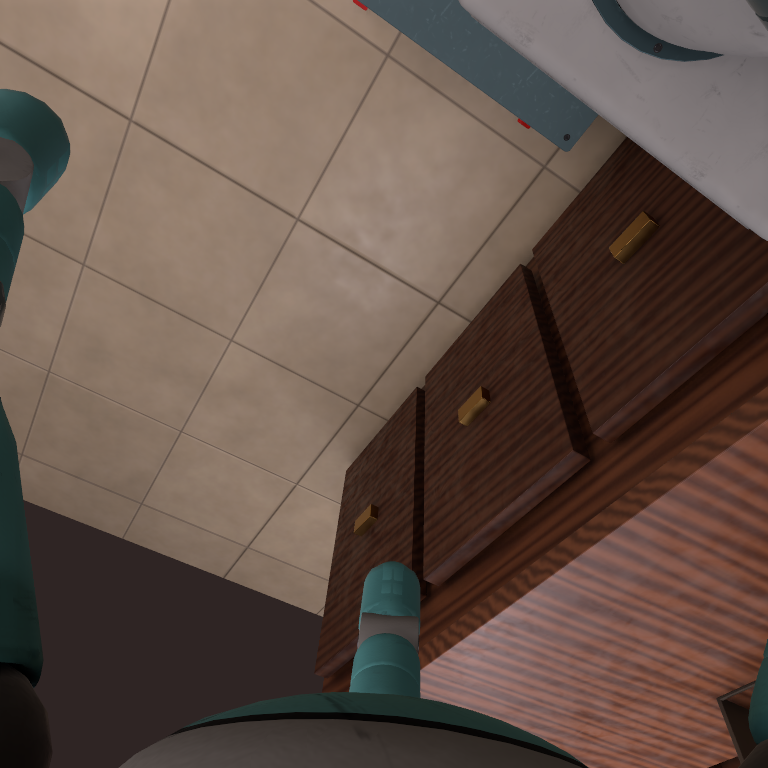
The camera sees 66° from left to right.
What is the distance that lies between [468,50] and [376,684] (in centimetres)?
99.7

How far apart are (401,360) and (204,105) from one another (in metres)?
0.80

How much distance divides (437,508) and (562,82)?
882 mm

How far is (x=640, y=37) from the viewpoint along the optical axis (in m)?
0.40

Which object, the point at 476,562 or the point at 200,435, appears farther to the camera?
the point at 200,435

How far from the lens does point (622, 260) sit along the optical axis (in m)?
0.99

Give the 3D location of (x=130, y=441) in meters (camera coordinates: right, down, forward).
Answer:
(-0.832, 0.189, 1.932)

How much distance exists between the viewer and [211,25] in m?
1.20

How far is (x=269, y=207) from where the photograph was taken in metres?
1.43

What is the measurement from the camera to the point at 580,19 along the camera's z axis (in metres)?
0.40

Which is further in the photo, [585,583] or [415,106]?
[415,106]

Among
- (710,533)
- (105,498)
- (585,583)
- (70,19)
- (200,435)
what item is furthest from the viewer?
(105,498)

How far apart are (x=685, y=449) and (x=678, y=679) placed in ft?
1.60

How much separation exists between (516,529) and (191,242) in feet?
3.48

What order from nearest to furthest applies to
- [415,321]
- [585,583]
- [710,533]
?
[710,533]
[585,583]
[415,321]

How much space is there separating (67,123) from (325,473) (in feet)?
3.97

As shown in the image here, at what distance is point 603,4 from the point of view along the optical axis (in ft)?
1.28

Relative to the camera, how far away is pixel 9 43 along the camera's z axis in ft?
4.09

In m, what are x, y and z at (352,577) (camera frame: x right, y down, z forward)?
(-0.074, 0.457, 1.392)

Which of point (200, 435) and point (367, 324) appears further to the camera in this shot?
point (200, 435)

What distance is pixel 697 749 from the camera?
110.7cm

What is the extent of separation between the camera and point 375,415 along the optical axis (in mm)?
1801

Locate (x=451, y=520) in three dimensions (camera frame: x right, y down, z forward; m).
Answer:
(0.126, 0.255, 1.102)
